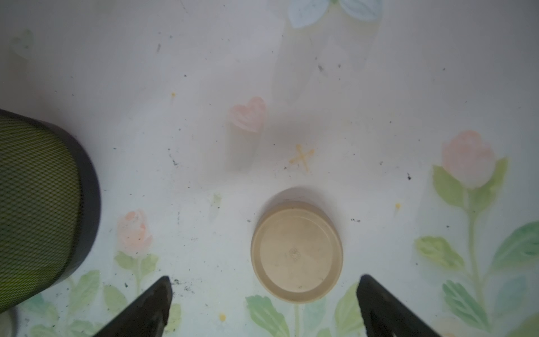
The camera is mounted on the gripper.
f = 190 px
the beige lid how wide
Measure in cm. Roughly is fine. 8 cm.
